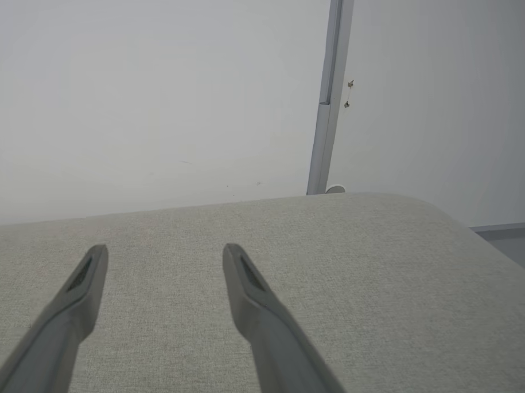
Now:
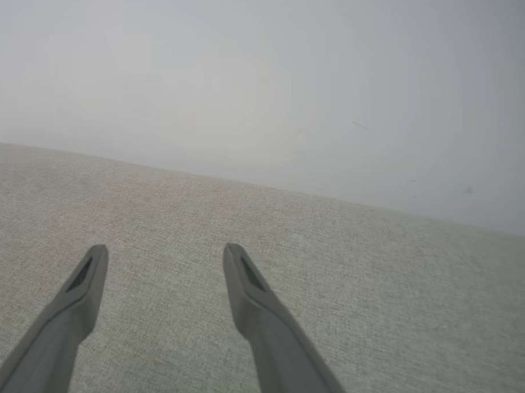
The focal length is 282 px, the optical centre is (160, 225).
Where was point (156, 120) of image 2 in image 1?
[53, 188]
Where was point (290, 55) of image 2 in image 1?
[127, 131]
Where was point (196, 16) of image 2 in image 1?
[61, 118]
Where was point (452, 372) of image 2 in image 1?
[218, 262]
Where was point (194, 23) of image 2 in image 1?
[61, 122]
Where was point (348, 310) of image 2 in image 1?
[171, 253]
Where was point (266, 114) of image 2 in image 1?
[127, 168]
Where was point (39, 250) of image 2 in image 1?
out of view
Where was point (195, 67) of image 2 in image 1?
[70, 148]
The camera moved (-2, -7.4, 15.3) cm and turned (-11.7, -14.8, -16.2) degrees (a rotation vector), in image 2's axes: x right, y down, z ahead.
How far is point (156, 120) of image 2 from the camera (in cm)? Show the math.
Match in image 1: (53, 188)
Lens distortion: small
Corrected for the turn = (53, 188) rotated by (11.7, 14.8, 16.2) degrees = (148, 112)
Disparity in x = 148 − 156 = -8 px, too small to triangulate
Estimated depth ≈ 47.0 cm
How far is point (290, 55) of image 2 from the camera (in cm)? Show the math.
Match in image 1: (127, 131)
Lens distortion: small
Corrected for the turn = (127, 131) rotated by (11.7, 14.8, 16.2) degrees = (240, 64)
Disparity in x = 240 − 290 = -50 px
Pixels from centre = 240 − 160 = 80 px
Depth = (focal length × move right − pixels from centre × move ahead) ÷ disparity = (282 × (-2) − 80 × 15.3) ÷ (-50) = (-564 − 1224) ÷ (-50) = -1788 ÷ (-50) = 35.8 cm
